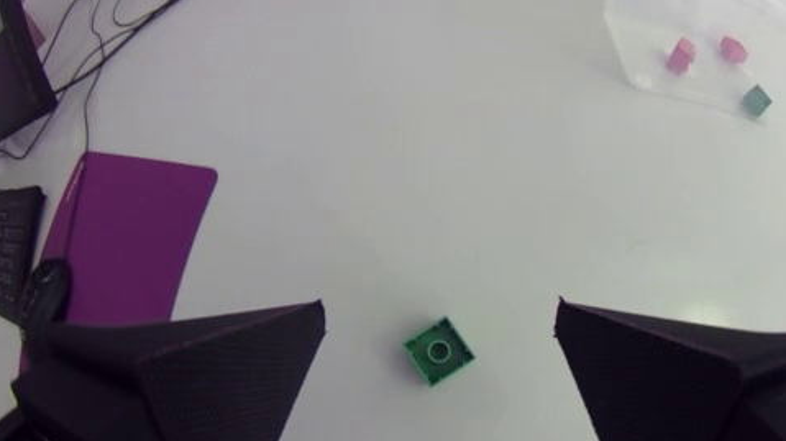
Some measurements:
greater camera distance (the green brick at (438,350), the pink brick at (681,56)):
the pink brick
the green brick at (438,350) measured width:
0.034 meters
